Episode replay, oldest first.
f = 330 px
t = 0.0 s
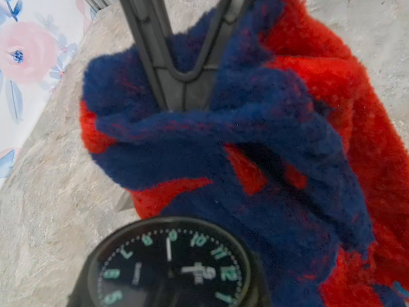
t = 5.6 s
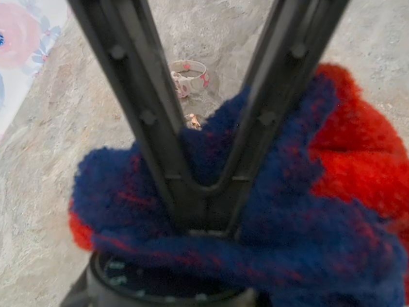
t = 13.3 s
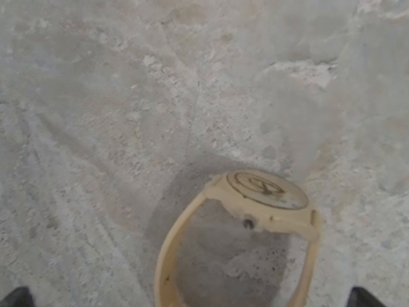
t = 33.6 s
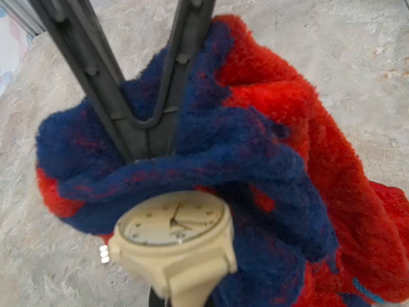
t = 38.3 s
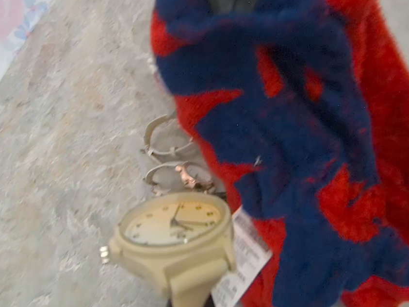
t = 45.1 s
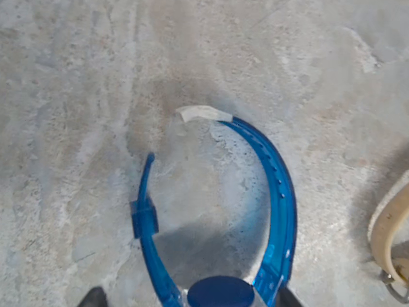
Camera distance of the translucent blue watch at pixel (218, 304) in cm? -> 13.9
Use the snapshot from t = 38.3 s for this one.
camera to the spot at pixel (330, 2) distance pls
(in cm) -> 12.0
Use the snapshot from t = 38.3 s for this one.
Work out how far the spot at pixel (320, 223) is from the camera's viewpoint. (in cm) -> 15.6
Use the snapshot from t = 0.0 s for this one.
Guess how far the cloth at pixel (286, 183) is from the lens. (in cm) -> 11.2
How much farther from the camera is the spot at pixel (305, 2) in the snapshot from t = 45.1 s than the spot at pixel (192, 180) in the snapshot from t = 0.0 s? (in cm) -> 3.3
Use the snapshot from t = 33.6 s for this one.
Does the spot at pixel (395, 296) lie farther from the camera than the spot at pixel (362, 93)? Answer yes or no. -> no
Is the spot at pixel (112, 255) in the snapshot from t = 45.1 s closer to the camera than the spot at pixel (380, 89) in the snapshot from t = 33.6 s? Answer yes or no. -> yes
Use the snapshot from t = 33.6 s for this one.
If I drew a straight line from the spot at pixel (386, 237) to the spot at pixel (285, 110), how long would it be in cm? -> 10.0
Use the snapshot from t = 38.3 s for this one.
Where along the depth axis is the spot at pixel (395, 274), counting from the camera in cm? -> 17.5
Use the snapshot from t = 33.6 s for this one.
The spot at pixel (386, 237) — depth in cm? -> 15.8
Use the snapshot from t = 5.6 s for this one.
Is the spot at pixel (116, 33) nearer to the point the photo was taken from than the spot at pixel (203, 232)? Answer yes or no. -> yes
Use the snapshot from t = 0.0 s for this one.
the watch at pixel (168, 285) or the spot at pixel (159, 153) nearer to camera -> watch at pixel (168, 285)
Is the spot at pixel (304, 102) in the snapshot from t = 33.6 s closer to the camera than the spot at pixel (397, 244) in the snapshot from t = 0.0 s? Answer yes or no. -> yes
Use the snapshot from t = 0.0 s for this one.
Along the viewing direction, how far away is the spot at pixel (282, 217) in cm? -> 11.2
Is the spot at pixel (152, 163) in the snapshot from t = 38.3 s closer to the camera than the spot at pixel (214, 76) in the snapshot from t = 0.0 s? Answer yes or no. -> no
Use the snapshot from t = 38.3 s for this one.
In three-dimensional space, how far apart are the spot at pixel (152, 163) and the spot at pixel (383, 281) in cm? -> 21.5
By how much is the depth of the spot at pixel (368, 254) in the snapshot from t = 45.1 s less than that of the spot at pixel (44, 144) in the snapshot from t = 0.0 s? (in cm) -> 39.2
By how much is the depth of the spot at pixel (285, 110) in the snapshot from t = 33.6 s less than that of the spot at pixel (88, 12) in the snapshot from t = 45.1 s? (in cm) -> 4.3
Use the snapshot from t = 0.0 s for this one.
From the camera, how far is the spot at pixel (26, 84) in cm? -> 63.6
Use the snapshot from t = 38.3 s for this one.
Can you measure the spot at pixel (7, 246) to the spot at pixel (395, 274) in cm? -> 36.6
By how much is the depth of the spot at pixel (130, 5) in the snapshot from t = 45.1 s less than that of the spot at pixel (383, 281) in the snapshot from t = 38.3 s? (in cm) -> 4.0
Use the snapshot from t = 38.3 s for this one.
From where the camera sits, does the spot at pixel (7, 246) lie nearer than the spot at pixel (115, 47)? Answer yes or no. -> yes
